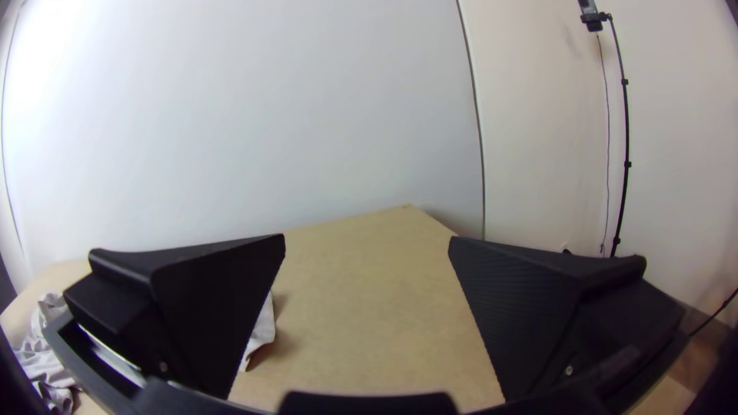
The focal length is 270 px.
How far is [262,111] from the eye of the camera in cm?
52.8

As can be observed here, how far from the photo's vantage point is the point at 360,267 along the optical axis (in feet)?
1.20

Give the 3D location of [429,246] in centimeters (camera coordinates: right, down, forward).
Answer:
(9.6, 11.1, 39.6)

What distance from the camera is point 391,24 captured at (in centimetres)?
57.5

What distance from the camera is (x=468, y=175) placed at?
0.70 metres

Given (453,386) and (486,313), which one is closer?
(486,313)

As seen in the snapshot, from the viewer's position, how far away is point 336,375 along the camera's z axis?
0.598 ft

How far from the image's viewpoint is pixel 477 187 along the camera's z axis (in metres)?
0.71

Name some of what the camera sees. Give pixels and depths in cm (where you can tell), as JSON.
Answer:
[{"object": "wall", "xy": [538, 115], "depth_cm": 75.1}, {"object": "tall thin stand", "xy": [626, 165]}]

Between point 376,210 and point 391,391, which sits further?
point 376,210

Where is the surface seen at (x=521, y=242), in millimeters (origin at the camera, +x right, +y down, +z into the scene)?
(548, 239, 807)

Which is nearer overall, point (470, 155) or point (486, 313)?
point (486, 313)

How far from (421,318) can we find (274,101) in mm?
496

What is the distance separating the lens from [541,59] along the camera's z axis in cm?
73.4

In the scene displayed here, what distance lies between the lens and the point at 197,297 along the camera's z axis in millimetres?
51

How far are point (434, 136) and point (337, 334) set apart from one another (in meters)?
0.53

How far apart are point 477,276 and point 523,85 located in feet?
2.81

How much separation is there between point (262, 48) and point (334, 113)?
0.23 metres
